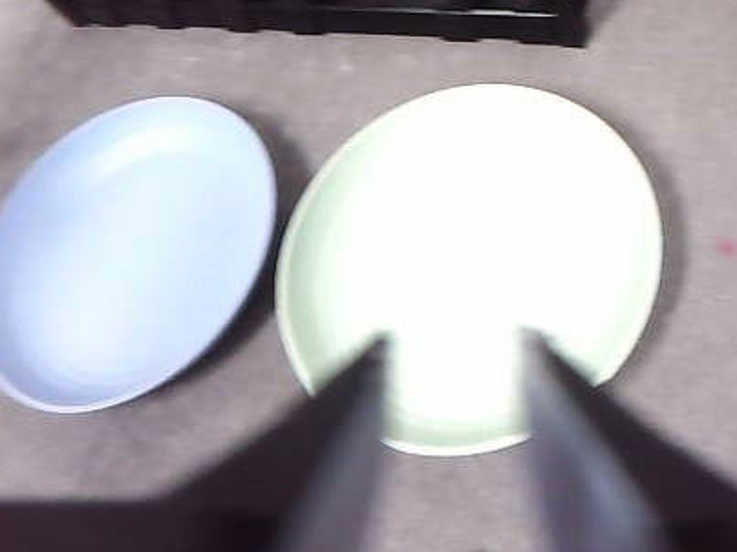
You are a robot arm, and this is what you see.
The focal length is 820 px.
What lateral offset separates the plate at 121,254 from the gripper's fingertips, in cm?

Looks like 21.2 centimeters to the left.

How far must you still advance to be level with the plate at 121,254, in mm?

Approx. 345 millimeters.

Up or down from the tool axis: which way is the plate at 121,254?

It's down in the gripper's frame.

